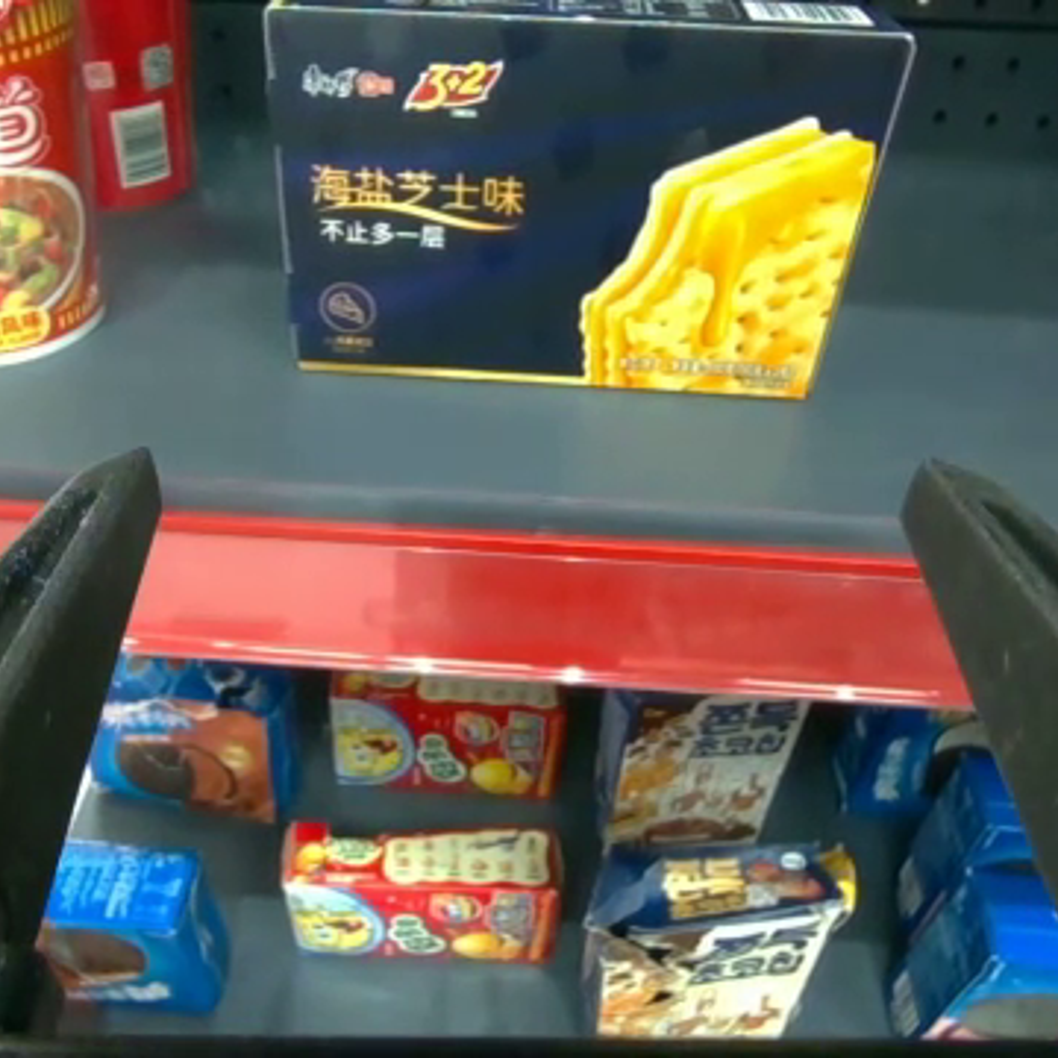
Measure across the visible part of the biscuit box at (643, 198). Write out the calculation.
Actual size: about 15.0 cm
Edges: (283, 198), (868, 198)
Size in the image = 868 - 283 = 585 px
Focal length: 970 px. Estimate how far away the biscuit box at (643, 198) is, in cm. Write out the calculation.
Depth = focal length * actual size / size in the image = 970 * 15.0 / 585 = 24.9 cm
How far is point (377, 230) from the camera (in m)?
0.259
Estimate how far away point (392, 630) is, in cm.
24.6
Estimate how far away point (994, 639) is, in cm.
10.5
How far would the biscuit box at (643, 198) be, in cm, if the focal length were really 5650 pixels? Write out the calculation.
Depth = focal length * actual size / size in the image = 5650 * 15.0 / 585 = 144.9 cm
